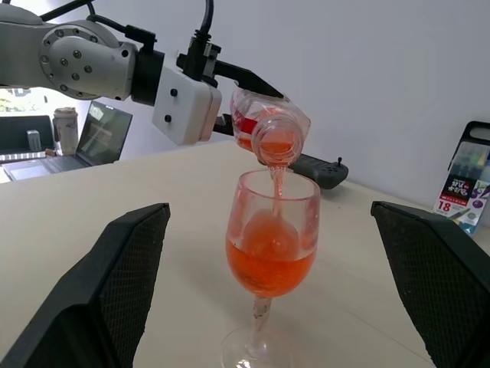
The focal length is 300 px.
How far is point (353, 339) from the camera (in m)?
0.293
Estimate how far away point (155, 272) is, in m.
0.089
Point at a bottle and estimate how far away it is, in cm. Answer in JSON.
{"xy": [271, 128], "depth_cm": 23.0}
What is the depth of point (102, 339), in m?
0.060
